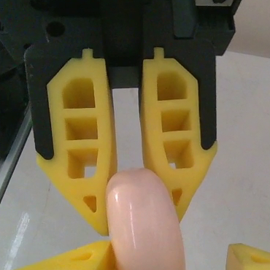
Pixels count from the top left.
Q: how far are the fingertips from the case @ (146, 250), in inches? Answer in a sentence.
The gap between the jaw tips and the case @ (146, 250) is about 0.7 in.
